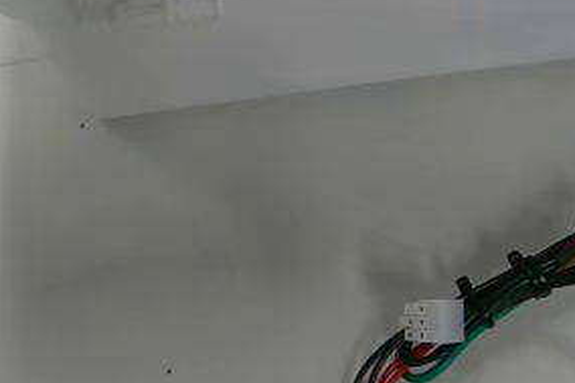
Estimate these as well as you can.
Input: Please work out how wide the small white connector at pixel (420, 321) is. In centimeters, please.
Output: roughly 1.3 cm
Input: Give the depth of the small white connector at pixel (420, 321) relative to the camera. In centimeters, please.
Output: 25.4 cm or so.
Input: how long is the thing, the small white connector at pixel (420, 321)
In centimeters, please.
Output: My estimate is 2.1 cm.
